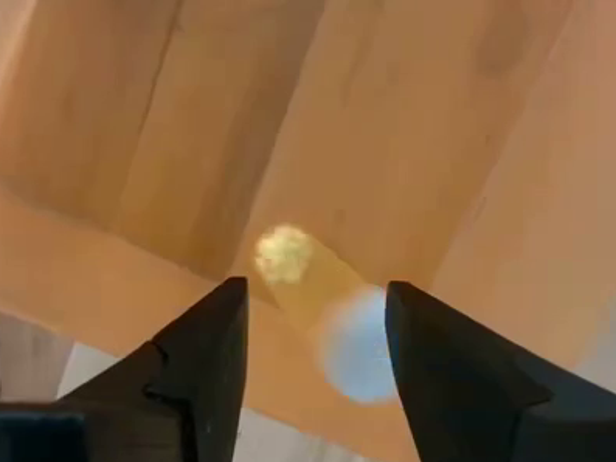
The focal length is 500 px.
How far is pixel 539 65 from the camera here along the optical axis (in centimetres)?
18.7

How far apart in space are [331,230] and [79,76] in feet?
0.330

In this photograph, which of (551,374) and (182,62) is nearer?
(551,374)

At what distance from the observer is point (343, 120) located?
0.178 m

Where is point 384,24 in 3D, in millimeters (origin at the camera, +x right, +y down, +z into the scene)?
(26, -72, 175)

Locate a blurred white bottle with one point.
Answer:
(357, 343)

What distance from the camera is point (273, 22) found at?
0.169 m

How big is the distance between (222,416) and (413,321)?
3.6 cm

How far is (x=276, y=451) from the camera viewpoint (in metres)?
0.193

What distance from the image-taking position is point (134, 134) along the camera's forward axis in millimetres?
167

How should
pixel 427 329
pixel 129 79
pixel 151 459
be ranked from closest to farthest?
pixel 151 459
pixel 427 329
pixel 129 79

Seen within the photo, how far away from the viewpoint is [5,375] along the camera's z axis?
172 mm

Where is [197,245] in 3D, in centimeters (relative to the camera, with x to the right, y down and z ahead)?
(-3.9, 0.5, 17.6)

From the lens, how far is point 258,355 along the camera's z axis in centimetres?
18.0

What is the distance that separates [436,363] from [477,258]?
12.1 centimetres

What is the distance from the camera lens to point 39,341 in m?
0.172

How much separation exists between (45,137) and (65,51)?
0.095 feet

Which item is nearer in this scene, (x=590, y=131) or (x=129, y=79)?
(x=129, y=79)
